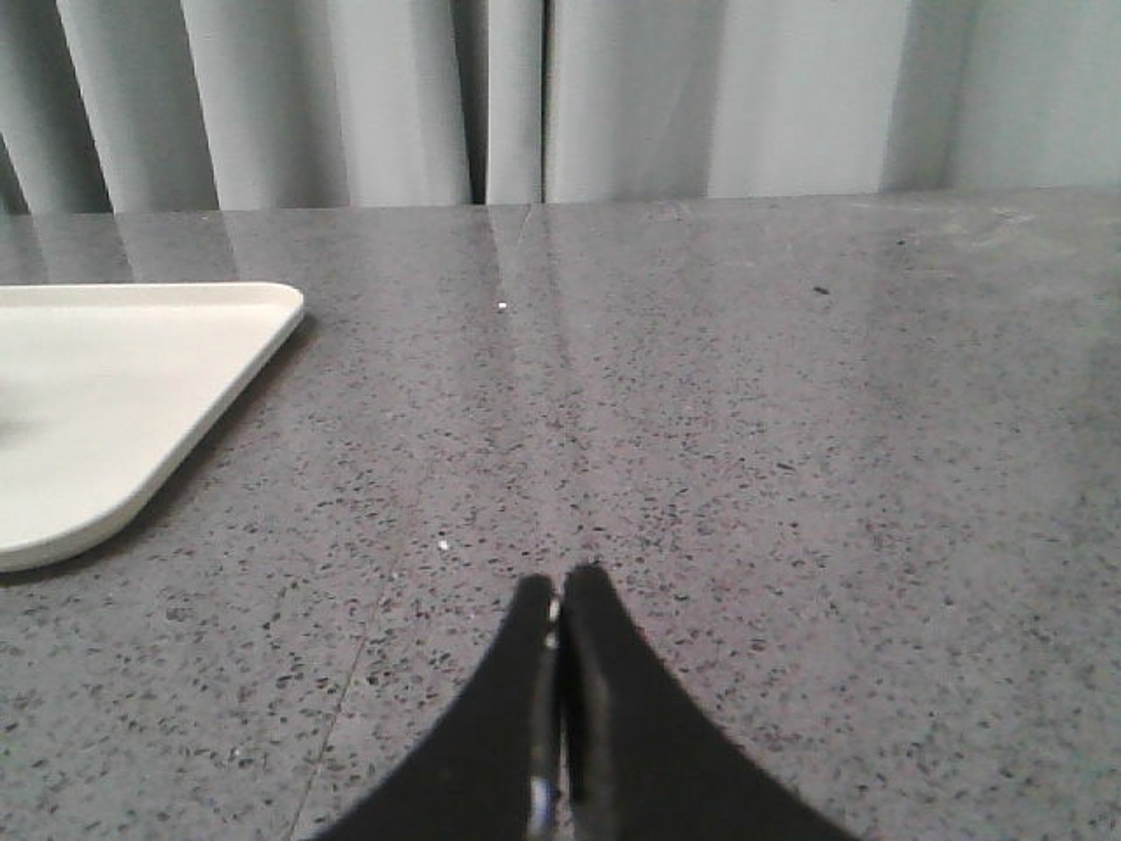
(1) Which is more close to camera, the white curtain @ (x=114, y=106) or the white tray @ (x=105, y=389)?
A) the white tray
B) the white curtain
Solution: A)
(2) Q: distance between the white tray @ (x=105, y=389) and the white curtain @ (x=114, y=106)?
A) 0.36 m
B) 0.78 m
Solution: A)
